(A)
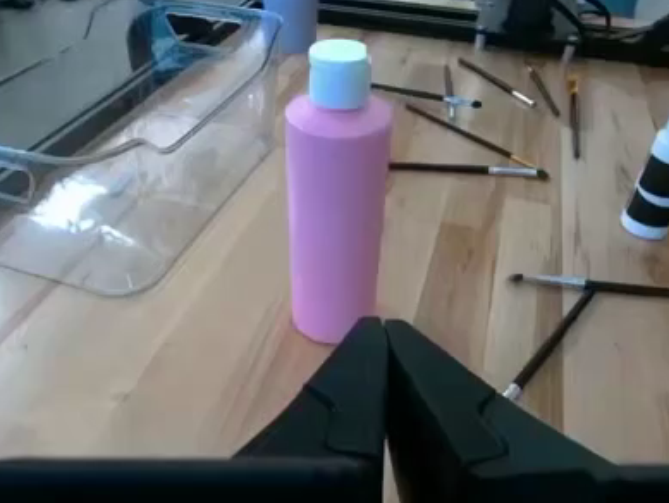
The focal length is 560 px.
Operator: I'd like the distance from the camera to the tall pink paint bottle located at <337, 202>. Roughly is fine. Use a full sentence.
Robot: The depth at the tall pink paint bottle located at <337, 202> is 10 inches.
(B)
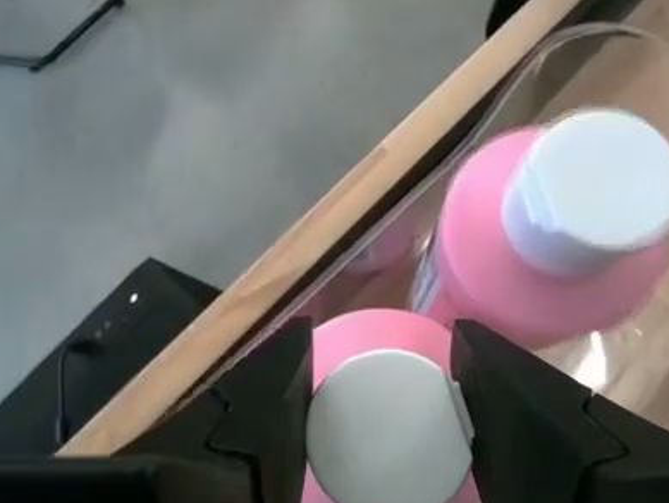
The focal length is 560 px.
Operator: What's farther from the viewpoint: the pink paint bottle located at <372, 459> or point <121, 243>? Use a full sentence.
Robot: For the pink paint bottle located at <372, 459> versus point <121, 243>, the deeper object is point <121, 243>.
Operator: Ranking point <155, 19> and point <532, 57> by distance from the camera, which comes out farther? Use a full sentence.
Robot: From the camera's viewpoint, the farther of point <155, 19> and point <532, 57> is point <155, 19>.
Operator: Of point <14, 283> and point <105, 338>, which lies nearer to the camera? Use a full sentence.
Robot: Point <14, 283> and point <105, 338> differ in depth, and the closer of them is point <105, 338>.
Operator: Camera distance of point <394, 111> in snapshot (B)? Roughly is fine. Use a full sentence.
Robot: From the lens, point <394, 111> in snapshot (B) is about 48 inches away.
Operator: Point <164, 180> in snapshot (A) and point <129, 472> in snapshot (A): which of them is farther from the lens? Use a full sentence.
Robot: Measured from the camera, the farther of point <164, 180> in snapshot (A) and point <129, 472> in snapshot (A) is point <164, 180> in snapshot (A).
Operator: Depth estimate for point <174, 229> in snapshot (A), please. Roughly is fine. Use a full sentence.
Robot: Measured from the camera, point <174, 229> in snapshot (A) is 16 inches away.
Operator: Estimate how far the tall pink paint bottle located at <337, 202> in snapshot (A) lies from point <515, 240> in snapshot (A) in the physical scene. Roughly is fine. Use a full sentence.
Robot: Between point <515, 240> in snapshot (A) and the tall pink paint bottle located at <337, 202> in snapshot (A), the distance is 7 inches.
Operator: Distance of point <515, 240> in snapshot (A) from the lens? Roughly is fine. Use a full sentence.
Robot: The camera is separated from point <515, 240> in snapshot (A) by 16 inches.
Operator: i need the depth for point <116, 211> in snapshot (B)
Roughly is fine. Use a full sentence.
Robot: Looking through the camera, point <116, 211> in snapshot (B) is about 46 inches away.
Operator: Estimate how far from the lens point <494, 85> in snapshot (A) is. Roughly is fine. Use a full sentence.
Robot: From the lens, point <494, 85> in snapshot (A) is about 24 inches away.
